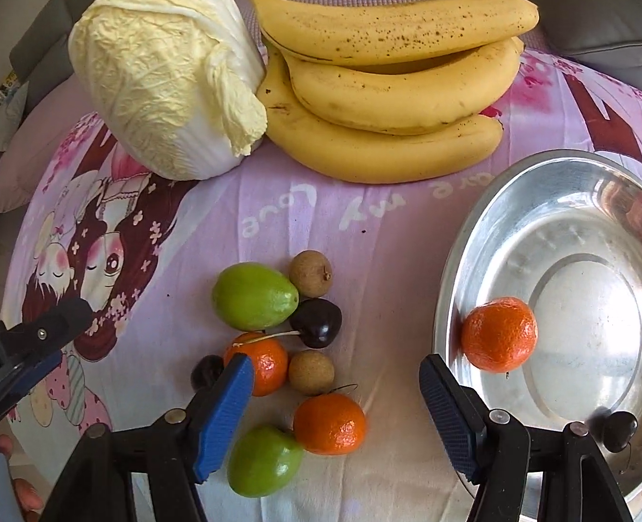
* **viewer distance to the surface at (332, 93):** 14.6 cm.
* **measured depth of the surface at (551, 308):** 13.9 cm.
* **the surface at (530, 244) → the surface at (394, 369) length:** 11.6 cm.
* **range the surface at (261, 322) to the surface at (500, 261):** 14.3 cm.
